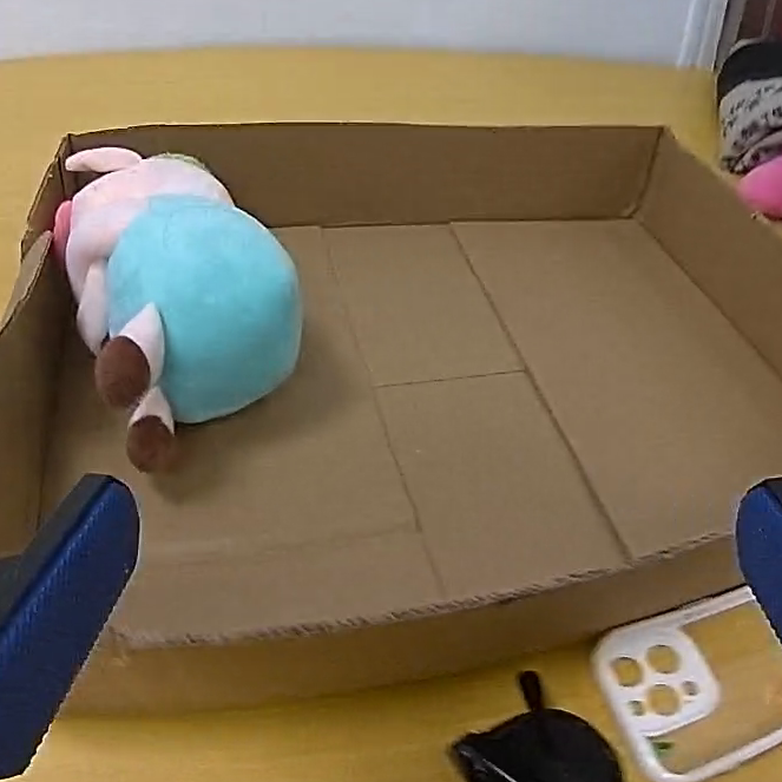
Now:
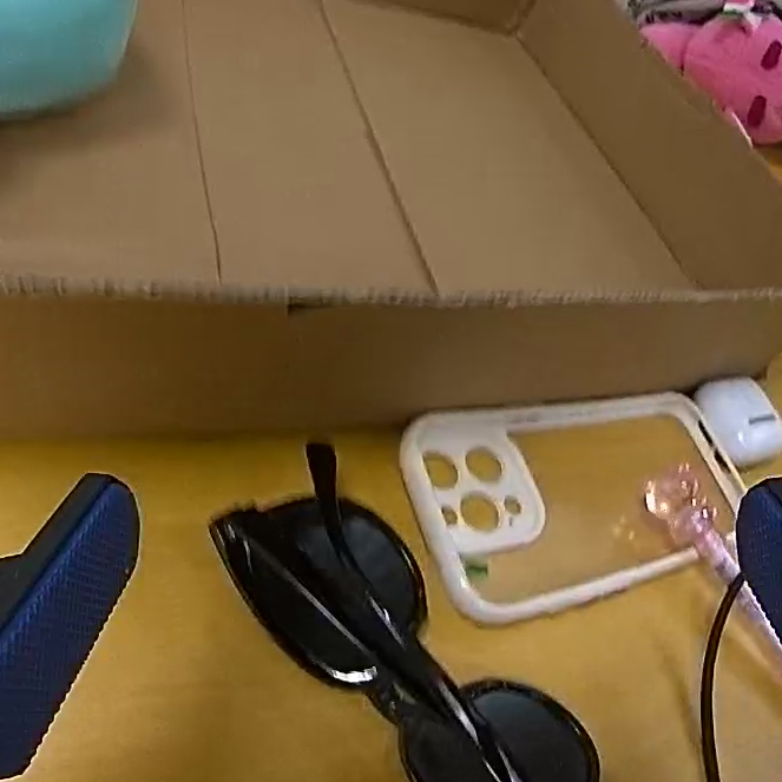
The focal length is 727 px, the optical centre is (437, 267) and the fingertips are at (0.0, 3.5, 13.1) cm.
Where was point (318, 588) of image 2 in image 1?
out of view
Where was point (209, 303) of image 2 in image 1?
[437, 615]
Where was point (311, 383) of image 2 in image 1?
[516, 630]
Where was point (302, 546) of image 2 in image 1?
[520, 754]
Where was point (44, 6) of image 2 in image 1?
[225, 338]
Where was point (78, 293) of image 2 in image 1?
[339, 628]
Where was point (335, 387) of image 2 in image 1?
[535, 628]
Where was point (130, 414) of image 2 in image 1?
[374, 676]
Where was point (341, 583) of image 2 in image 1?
[551, 777]
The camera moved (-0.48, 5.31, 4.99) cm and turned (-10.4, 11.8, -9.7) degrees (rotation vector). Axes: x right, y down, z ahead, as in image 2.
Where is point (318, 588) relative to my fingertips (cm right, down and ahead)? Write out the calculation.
Same point in image 1: out of view, so can't triangulate
Estimated depth ≈ 18.0 cm
Right of the camera ≈ -3.2 cm
Down from the camera ≈ 8.6 cm
From the fingertips = (right, down, depth) - fingertips = (-3.2, 8.6, 18.0) - (0.0, 3.5, 13.1) = (-3.2, 5.1, 4.9) cm
Between the fingers? no
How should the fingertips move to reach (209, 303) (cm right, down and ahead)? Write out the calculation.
Same point in image 1: (437, 615)
Lens distortion: too large to triangulate
Estimated depth ≈ 15.9 cm
Right of the camera ≈ -5.2 cm
Down from the camera ≈ 0.8 cm
From the fingertips = (right, down, depth) - fingertips = (-5.2, 0.8, 15.9) - (0.0, 3.5, 13.1) = (-5.2, -2.7, 2.8) cm
Between the fingers? no
